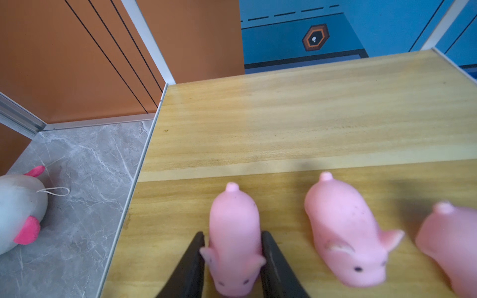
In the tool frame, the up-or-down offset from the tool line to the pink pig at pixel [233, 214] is 21 millimeters up.
